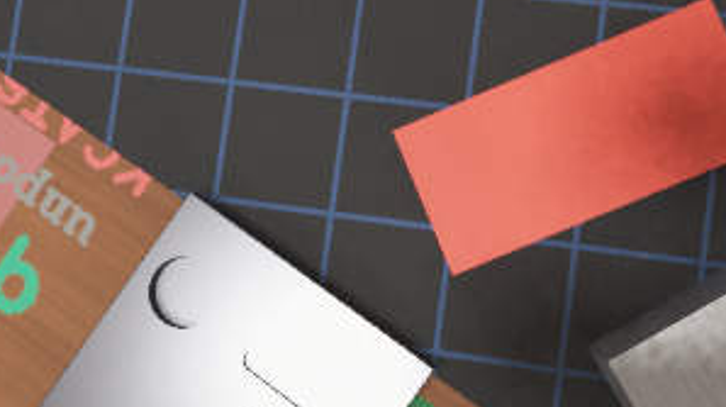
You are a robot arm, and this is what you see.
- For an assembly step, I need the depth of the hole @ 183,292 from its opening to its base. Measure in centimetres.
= 0.8
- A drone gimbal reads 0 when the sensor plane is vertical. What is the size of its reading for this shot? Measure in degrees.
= 82
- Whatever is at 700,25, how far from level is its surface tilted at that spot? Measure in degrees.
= 0
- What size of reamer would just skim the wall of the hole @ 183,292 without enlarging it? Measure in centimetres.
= 2.3
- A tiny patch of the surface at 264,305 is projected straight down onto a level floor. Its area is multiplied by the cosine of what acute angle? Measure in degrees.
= 0
